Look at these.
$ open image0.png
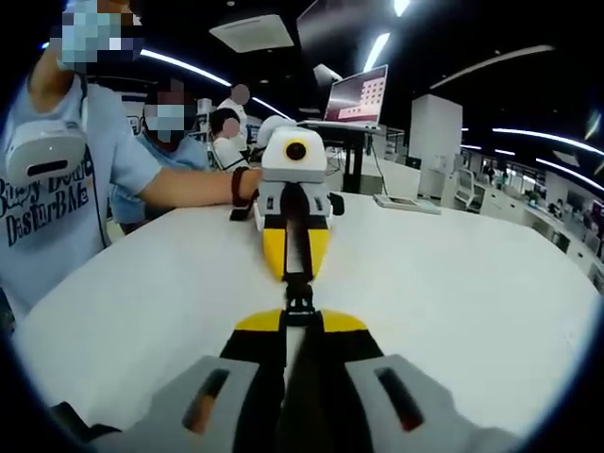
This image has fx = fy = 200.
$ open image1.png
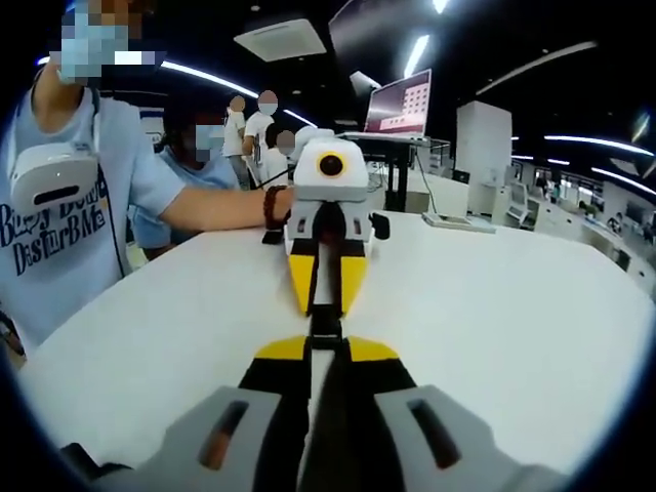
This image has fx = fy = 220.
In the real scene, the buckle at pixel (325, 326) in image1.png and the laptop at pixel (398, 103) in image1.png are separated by 0.717 m, point to point.
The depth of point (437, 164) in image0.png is 3.329 m.
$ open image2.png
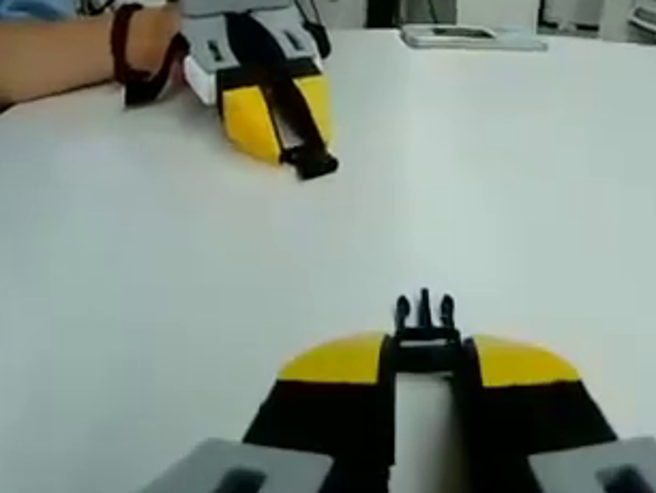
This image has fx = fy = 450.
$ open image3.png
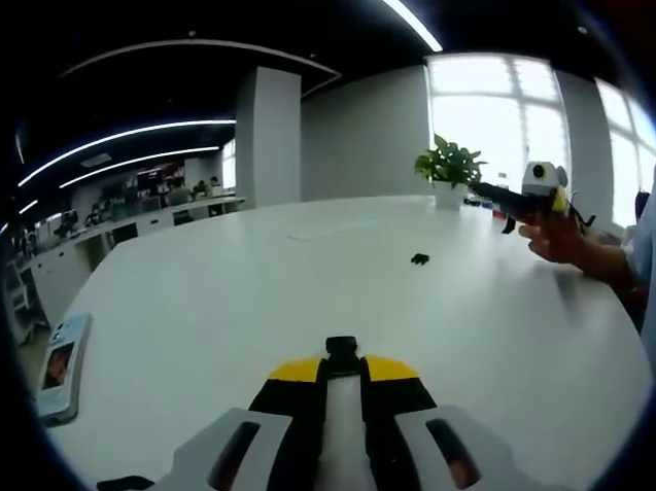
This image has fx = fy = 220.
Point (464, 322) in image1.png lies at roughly 0.136 m from the camera.
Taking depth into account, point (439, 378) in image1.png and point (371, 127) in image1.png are 0.825 m apart.
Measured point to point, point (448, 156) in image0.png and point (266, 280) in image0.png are 4.598 m apart.
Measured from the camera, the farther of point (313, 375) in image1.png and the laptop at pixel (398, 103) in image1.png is the laptop at pixel (398, 103) in image1.png.
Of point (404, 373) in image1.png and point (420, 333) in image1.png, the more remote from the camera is point (420, 333) in image1.png.
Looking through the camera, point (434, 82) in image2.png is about 0.331 m away.
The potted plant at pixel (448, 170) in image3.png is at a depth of 0.833 m.
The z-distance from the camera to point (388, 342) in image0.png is 0.104 m.
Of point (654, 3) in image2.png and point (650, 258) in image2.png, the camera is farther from point (654, 3) in image2.png.
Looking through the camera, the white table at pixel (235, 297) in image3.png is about 0.184 m away.
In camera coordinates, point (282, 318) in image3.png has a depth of 0.155 m.
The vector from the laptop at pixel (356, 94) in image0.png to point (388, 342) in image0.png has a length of 0.748 m.
